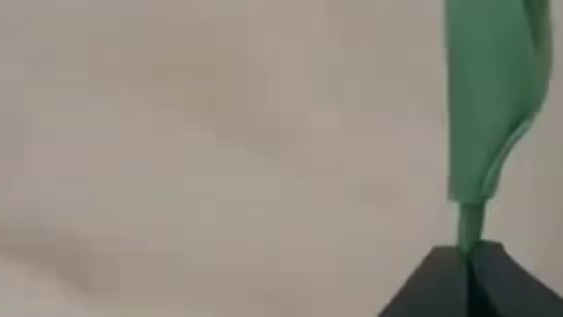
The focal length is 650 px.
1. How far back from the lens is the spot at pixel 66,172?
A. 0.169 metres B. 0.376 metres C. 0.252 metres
C
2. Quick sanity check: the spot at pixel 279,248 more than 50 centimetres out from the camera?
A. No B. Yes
A
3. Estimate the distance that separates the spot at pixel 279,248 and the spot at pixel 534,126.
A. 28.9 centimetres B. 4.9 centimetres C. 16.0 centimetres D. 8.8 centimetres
D
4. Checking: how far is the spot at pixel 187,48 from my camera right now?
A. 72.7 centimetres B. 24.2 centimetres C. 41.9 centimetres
B
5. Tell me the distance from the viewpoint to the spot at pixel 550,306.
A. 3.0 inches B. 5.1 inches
A
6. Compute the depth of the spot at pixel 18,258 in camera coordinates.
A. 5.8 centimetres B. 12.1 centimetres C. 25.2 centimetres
C
